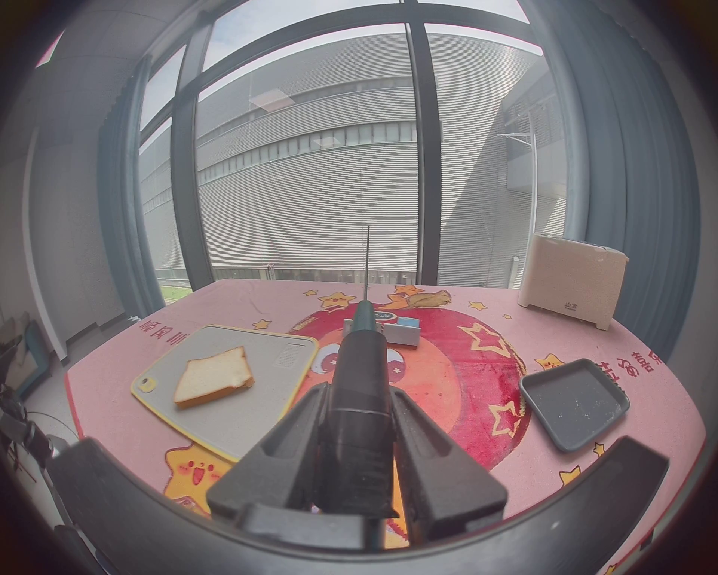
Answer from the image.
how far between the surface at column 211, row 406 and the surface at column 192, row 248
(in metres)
About 1.324 m
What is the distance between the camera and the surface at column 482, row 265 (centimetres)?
About 80.0 cm
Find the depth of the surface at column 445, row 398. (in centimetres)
About 18.6 cm
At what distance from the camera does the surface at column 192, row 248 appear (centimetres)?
About 103.1 cm
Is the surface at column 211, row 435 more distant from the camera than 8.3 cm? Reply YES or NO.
YES
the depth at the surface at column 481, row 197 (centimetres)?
About 69.4 cm
